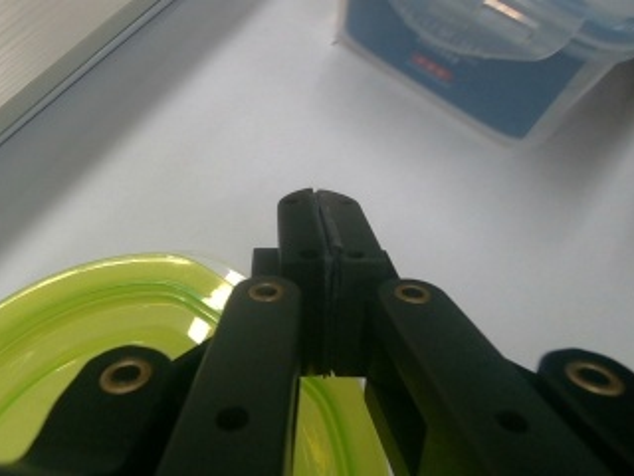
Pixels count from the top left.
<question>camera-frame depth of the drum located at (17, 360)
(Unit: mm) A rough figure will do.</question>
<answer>No drum in view.</answer>
